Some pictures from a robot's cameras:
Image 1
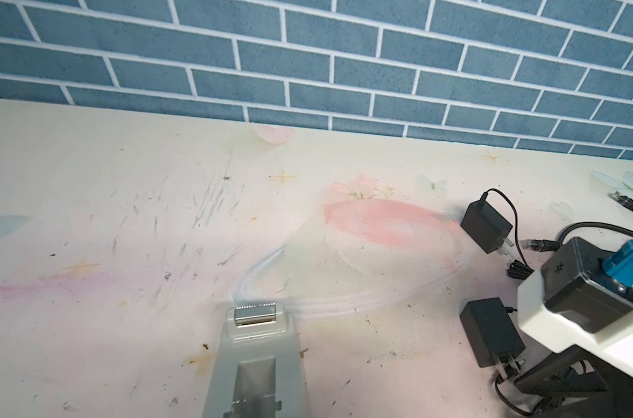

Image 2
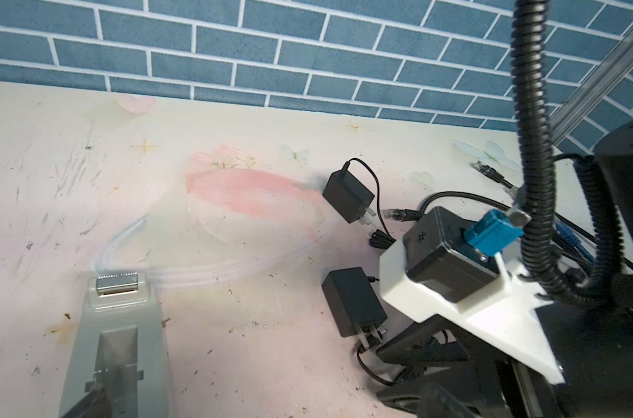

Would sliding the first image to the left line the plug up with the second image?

yes

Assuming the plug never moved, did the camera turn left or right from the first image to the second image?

right

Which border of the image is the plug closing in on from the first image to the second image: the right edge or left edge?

left edge

